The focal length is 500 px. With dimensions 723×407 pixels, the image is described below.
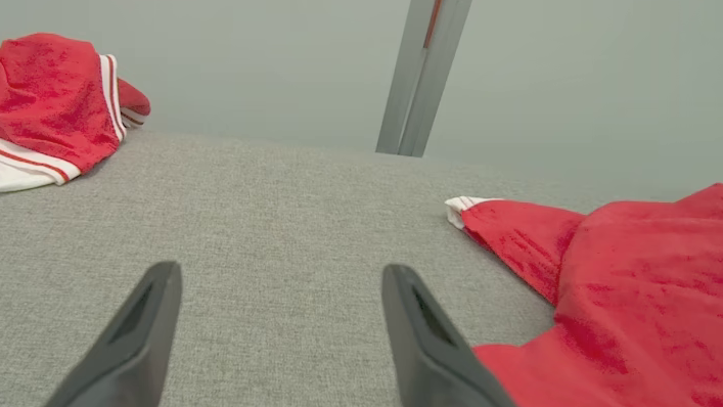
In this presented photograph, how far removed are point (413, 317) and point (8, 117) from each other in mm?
348

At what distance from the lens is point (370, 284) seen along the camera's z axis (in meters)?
0.28

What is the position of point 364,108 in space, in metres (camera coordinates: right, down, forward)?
(0.002, -0.137, 0.758)

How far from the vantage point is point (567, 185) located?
0.47m

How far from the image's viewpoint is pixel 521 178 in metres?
0.47

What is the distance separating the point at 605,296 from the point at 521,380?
80mm

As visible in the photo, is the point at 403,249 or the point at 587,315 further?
the point at 403,249

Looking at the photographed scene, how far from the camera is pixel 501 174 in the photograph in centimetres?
47.0

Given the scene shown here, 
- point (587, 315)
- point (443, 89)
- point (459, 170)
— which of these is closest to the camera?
point (587, 315)

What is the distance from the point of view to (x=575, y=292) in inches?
10.44

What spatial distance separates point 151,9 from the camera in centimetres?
64.4

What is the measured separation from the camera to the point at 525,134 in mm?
816

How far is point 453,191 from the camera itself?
410mm

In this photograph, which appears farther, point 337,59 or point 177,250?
point 337,59

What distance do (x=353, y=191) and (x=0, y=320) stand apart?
24.4cm

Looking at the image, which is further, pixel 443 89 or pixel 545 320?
pixel 443 89

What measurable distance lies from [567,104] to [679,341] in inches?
23.63

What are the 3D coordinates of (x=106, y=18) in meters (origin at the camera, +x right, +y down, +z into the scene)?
(-0.338, -0.251, 0.640)

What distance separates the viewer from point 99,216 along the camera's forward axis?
284mm

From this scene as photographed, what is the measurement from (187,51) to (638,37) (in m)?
0.61

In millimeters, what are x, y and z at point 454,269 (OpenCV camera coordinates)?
(54, 39, 307)

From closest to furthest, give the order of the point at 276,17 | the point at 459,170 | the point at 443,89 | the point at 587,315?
the point at 587,315 < the point at 459,170 < the point at 276,17 < the point at 443,89

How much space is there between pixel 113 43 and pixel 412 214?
0.53 m
